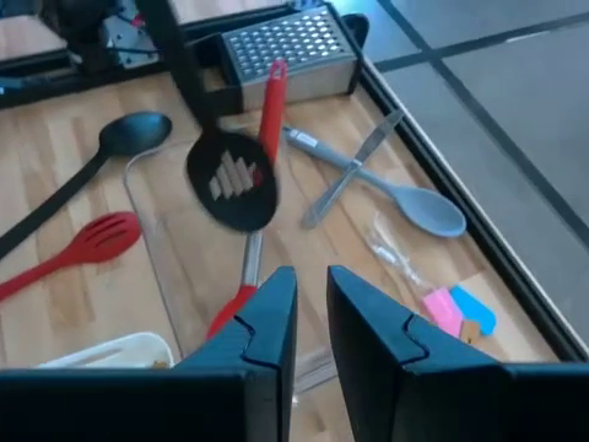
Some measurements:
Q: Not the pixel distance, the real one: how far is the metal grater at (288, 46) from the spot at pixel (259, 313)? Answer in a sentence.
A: The real-world distance between the metal grater at (288, 46) and the spot at pixel (259, 313) is approximately 54.2cm.
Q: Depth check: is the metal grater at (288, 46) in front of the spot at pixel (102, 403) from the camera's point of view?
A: No
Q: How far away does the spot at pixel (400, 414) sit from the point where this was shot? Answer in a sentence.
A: The z-distance from the camera to the spot at pixel (400, 414) is 6.3cm.
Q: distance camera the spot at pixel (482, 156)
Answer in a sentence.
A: The depth of the spot at pixel (482, 156) is 172.9cm.
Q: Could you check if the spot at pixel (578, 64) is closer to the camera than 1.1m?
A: No
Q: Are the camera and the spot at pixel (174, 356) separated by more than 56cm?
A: No
